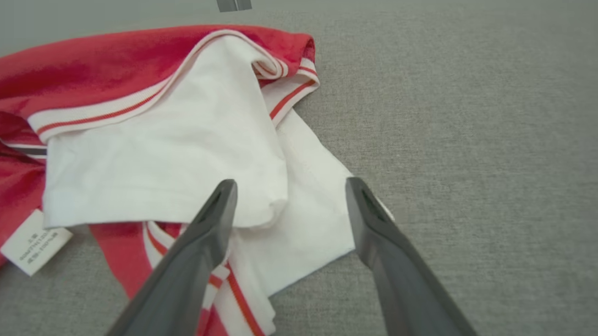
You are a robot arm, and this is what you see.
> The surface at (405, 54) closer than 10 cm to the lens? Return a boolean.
False
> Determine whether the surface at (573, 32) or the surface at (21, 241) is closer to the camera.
The surface at (21, 241)
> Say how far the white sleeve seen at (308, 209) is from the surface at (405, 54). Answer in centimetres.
15.5 cm
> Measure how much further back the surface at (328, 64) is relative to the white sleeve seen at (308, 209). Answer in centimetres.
7.9 cm
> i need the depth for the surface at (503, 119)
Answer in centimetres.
16.6 cm
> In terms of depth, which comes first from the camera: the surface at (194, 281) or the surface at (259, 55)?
The surface at (194, 281)
